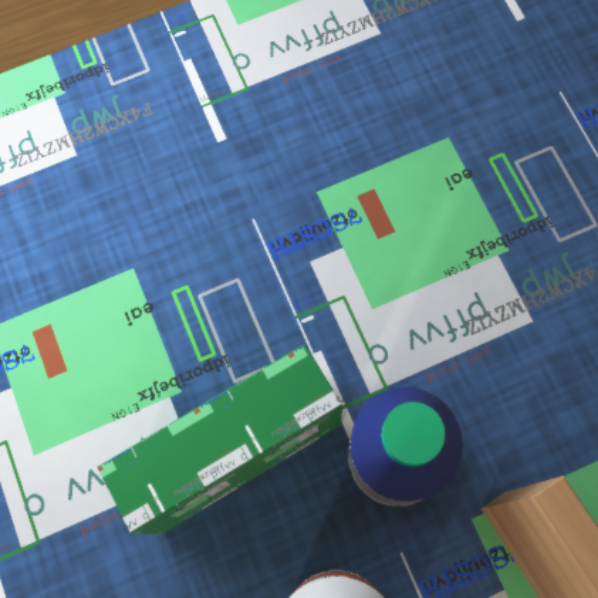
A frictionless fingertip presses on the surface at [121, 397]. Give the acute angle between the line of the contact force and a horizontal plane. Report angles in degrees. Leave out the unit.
90
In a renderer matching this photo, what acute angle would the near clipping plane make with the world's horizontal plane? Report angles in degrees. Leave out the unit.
15
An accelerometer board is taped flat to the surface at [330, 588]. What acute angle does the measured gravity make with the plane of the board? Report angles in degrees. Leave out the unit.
29
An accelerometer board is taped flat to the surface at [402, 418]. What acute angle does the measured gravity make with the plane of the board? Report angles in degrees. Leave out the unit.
90
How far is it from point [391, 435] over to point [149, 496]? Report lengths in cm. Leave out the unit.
14.2
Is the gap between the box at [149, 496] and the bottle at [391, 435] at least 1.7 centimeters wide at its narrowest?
no
